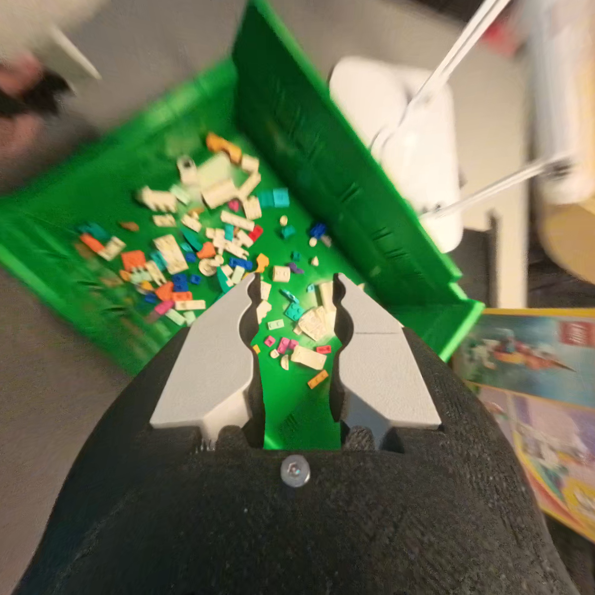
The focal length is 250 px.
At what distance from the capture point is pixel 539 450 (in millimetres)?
237

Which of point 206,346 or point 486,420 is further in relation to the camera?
point 206,346

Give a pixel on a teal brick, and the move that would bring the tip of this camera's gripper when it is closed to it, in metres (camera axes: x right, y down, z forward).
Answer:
(294,310), offset (-0.002, 0.028, 0.109)

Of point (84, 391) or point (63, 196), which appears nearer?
point (63, 196)

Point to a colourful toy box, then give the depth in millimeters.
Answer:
[531, 354], 242 millimeters

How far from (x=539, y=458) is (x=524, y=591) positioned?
0.300 m

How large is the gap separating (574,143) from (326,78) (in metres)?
0.250

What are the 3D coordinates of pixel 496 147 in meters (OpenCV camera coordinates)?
(0.286, -0.216, 0.358)

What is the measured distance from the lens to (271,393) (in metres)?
0.257

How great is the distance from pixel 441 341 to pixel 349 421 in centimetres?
16.8

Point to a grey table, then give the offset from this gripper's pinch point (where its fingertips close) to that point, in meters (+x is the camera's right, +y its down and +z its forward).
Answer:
(48, 370), offset (-0.206, 0.074, 0.054)

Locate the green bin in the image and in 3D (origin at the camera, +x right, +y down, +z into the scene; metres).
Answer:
[322,145], at (0.020, -0.122, 0.200)

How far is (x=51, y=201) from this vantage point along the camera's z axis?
0.177 metres

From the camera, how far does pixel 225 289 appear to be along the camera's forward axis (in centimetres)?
23.2

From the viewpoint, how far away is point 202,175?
243 millimetres

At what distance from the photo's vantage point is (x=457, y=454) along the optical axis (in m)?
0.056

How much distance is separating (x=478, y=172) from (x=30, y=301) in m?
0.523

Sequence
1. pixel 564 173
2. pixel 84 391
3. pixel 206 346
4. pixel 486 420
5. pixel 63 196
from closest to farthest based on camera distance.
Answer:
pixel 486 420 < pixel 206 346 < pixel 564 173 < pixel 63 196 < pixel 84 391

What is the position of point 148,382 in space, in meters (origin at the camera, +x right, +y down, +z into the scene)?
(-0.044, 0.025, 0.073)

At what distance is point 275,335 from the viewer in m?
0.260

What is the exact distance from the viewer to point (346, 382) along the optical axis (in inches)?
2.86
